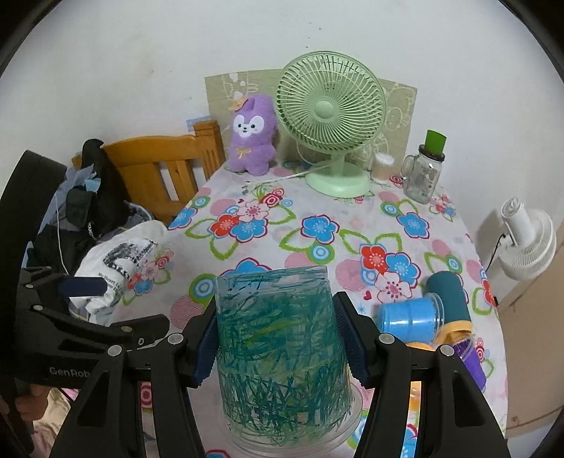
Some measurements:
depth of the point at [268, 237]:
16.0 inches
depth of the point at [387, 254]:
14.3 inches
depth of the point at [240, 121]:
19.9 inches
depth of the point at [455, 154]:
18.2 inches
